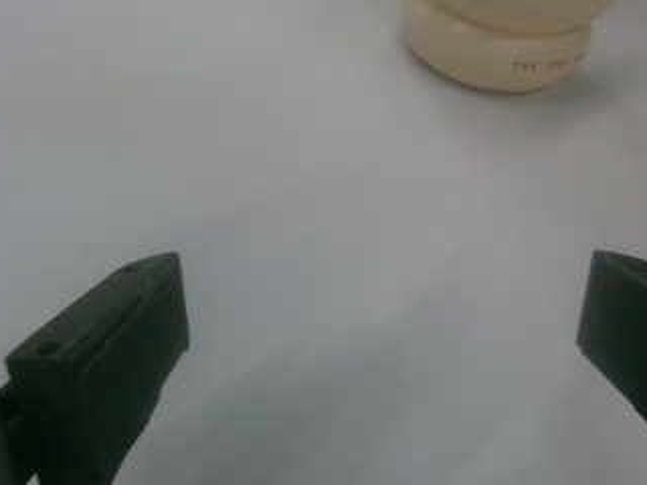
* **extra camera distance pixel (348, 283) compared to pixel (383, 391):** 21 millimeters
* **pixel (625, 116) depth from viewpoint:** 228 millimeters
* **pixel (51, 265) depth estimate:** 150 millimeters
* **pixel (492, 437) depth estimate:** 127 millimeters
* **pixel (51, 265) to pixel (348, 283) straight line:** 101 millimeters
